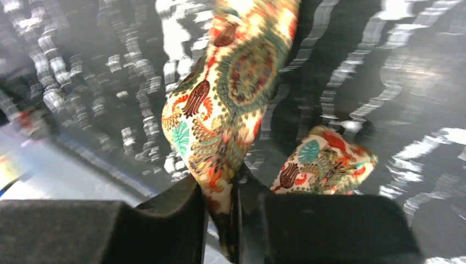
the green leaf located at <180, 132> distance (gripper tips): 0.06 m
